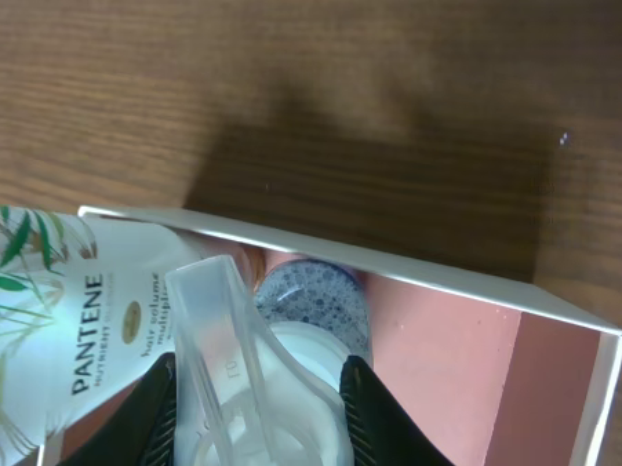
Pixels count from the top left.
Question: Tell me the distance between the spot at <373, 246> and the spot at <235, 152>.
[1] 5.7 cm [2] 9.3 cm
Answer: 2

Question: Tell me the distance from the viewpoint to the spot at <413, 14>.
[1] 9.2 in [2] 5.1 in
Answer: 1

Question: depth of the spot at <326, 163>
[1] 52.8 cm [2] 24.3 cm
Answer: 2

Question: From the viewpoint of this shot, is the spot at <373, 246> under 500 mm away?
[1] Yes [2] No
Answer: 1

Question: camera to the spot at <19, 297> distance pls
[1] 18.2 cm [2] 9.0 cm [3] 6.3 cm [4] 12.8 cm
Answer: 2

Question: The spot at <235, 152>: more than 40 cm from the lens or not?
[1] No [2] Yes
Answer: 1

